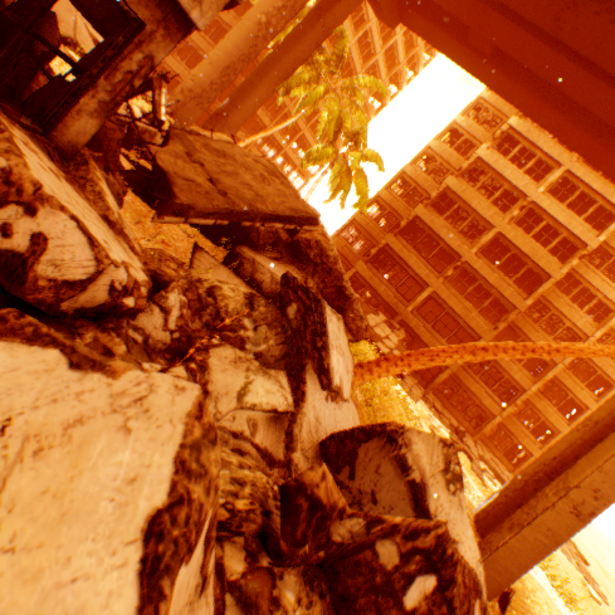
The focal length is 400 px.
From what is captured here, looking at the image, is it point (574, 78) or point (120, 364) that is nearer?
point (120, 364)

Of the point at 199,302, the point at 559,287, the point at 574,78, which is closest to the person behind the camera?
the point at 199,302

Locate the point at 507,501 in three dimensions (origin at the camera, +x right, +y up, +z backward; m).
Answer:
(8.05, -7.73, -16.60)

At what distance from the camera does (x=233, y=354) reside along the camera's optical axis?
414cm

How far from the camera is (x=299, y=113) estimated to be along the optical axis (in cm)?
2395

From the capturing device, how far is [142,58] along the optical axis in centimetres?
414

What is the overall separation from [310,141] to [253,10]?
101 ft

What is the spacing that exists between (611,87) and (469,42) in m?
8.55

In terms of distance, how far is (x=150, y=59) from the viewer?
420 centimetres

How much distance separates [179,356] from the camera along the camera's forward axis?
13.5 ft

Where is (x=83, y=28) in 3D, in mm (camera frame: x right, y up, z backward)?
(-8544, 10679, -14832)

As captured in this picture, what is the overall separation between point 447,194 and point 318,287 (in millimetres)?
22861

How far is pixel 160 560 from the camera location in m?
1.29

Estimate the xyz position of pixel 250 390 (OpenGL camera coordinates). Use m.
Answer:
(-0.54, -0.78, -3.93)

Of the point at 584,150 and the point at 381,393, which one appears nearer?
the point at 381,393

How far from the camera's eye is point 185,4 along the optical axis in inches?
152

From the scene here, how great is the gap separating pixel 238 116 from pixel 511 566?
79.1ft

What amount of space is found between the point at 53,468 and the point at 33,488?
7cm

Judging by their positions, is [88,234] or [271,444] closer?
[88,234]

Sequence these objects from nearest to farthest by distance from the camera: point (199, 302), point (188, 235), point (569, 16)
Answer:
1. point (199, 302)
2. point (188, 235)
3. point (569, 16)

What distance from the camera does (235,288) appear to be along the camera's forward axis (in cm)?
522

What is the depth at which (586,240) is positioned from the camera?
25652mm

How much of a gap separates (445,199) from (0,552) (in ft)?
111
